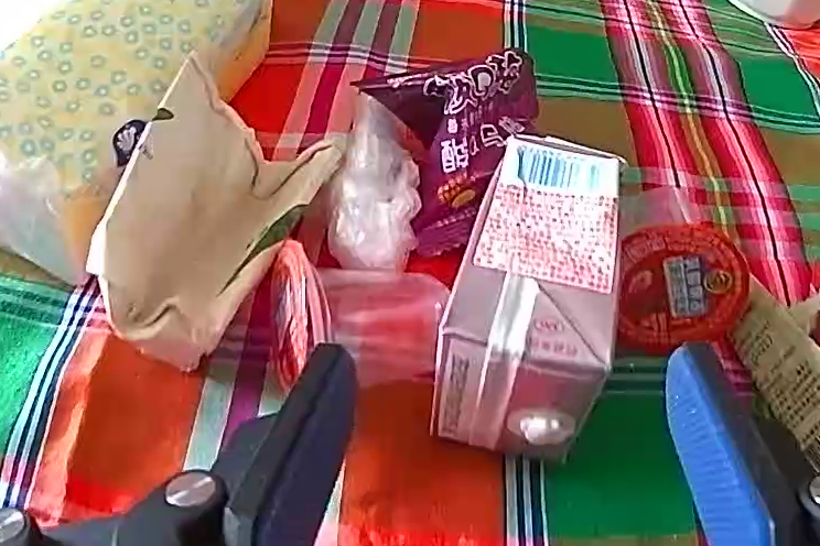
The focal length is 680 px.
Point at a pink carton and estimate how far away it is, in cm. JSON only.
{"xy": [527, 336], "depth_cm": 13.7}
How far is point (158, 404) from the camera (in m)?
0.16
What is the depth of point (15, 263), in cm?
17.4
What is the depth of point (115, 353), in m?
0.16
